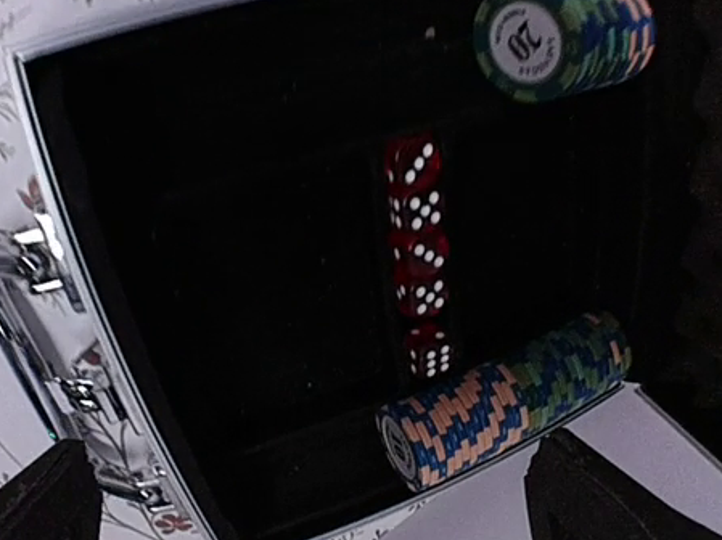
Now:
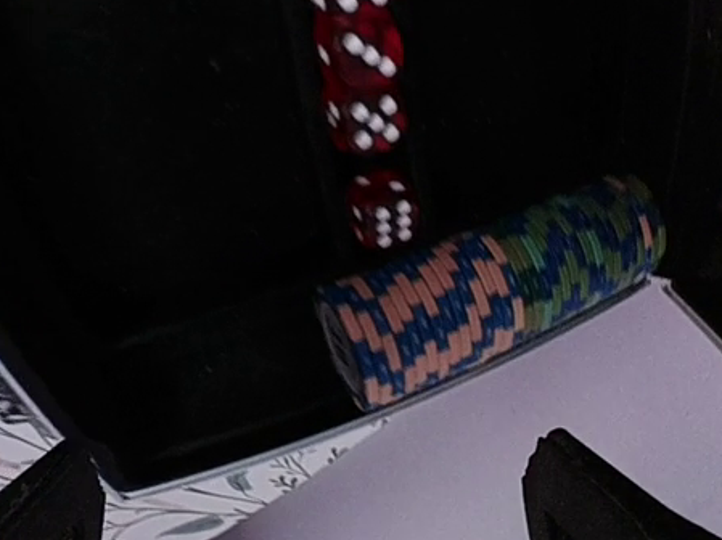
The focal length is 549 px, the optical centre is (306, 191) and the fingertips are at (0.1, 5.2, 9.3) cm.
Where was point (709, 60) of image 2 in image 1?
[660, 226]
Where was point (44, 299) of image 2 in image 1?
[200, 416]
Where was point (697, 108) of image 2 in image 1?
[651, 261]
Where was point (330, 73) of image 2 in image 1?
[400, 266]
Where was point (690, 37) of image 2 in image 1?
[644, 214]
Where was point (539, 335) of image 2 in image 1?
[539, 431]
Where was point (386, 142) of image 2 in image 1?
[435, 308]
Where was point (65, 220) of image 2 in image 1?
[208, 361]
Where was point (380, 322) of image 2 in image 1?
[430, 428]
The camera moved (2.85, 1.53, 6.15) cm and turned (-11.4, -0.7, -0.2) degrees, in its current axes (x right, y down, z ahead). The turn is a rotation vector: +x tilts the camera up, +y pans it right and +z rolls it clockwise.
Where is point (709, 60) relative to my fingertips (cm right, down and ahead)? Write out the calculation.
In image 1: (660, 226)
Lens distortion: too large to triangulate
Estimated depth ≈ 12.5 cm
Right of the camera ≈ 11.6 cm
Down from the camera ≈ -3.8 cm
Offset = (right, down, depth) − fingertips = (11.6, -3.8, 12.5) − (0.1, 5.2, 9.3) = (11.5, -9.0, 3.2) cm
Between the fingers? no
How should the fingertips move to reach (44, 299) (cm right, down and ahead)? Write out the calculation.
In image 1: (200, 416)
Lens distortion: too large to triangulate
Estimated depth ≈ 11.4 cm
Right of the camera ≈ -6.0 cm
Down from the camera ≈ 2.5 cm
Offset = (right, down, depth) − fingertips = (-6.0, 2.5, 11.4) − (0.1, 5.2, 9.3) = (-6.1, -2.7, 2.1) cm
Between the fingers? no
